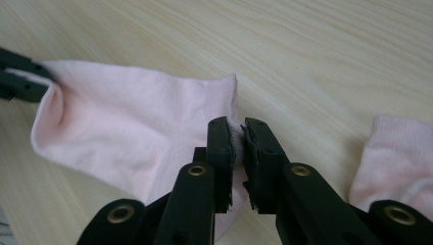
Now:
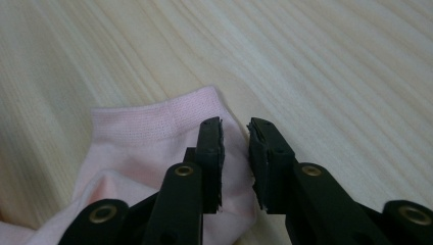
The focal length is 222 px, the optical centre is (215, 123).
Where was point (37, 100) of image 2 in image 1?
[142, 64]
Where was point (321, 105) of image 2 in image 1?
[330, 22]
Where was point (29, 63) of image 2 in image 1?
[130, 46]
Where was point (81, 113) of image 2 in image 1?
[174, 64]
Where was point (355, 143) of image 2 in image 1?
[359, 36]
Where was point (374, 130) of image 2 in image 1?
[368, 26]
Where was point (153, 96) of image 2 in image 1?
[220, 43]
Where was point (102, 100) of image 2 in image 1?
[186, 53]
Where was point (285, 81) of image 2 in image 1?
[303, 15]
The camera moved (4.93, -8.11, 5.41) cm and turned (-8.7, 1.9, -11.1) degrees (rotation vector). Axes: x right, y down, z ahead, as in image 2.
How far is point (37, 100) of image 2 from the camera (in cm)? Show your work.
Match in image 1: (142, 64)
Lens distortion: small
With the camera's turn undone = (142, 64) rotated by (8.7, -1.9, 11.1) degrees = (146, 10)
Parallax in x = 146 - 37 = 109 px
Pixels from centre = 146 - 215 = -69 px
Depth = (focal length · move right - pixels from centre · move ahead) / parallax = (222 · 4.93 - (-69) · 5.41) / 109 = (1094.46 - (-373.29)) / 109 = 1467.75 / 109 = 13.5 cm
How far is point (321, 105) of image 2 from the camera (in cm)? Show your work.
Match in image 1: (330, 22)
Lens distortion: small
With the camera's turn undone = (330, 22) rotated by (8.7, -1.9, 11.1) degrees = (351, 6)
Parallax in y = 6 - 105 = -99 px
Pixels from centre = 6 - 123 = -117 px
Depth = (focal length · move down - pixels from centre · move ahead) / parallax = (222 · (-8.11) - (-117) · 5.41) / (-99) = (-1800.42 - (-632.97)) / (-99) = -1167.45 / (-99) = 11.8 cm
